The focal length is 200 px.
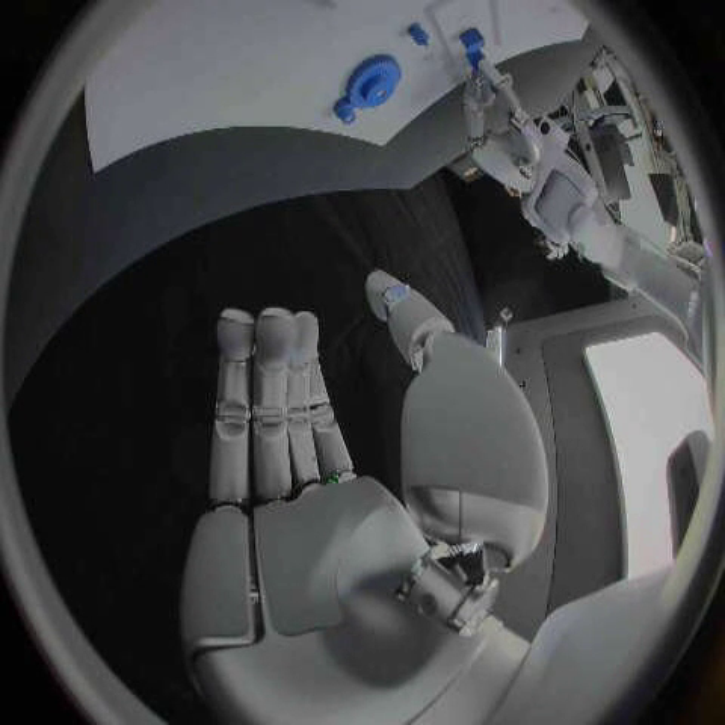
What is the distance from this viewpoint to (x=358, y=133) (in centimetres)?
23.1

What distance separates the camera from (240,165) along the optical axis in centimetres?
17.1

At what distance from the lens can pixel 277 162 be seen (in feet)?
0.69

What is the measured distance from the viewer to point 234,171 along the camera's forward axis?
17.3cm

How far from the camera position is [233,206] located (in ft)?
0.76

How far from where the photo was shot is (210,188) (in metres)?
0.17

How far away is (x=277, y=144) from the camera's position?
0.584ft

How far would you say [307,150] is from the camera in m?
0.22
